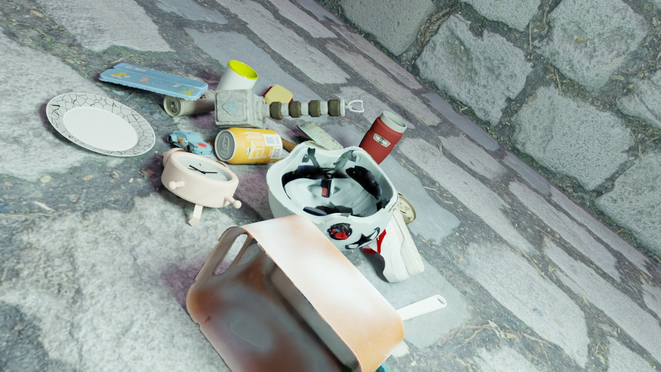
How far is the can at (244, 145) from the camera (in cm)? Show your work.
Edge pixels: (213, 146), (282, 146)
Real span across the line of sight ≈ 15.5 cm
Apparent span = 282 − 213 = 69 px
Focal length ≈ 470 px
Distance from the camera = focal length × real span ÷ apparent span = 470 × 15.5 ÷ 69 = 105.6 cm
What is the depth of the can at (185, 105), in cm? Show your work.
Edge pixels: (163, 107), (214, 100)
Real span across the line of sight ≈ 12.0 cm
Apparent span = √((214 − 163)² + (107 − 100)²) = 51 px
Distance from the camera = focal length × real span ÷ apparent span = 470 × 12.0 ÷ 51 = 110.6 cm
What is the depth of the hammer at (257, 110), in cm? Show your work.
Edge pixels: (215, 105), (363, 111)
Real span across the line of sight ≈ 33.8 cm
Apparent span = √((363 − 215)² + (111 − 105)²) = 148 px
Distance from the camera = focal length × real span ÷ apparent span = 470 × 33.8 ÷ 148 = 107.3 cm
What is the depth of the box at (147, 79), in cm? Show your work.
Edge pixels: (106, 69), (207, 91)
Real span across the line of sight ≈ 22.8 cm
Apparent span = √((207 − 106)² + (91 − 69)²) = 103 px
Distance from the camera = focal length × real span ÷ apparent span = 470 × 22.8 ÷ 103 = 104.0 cm
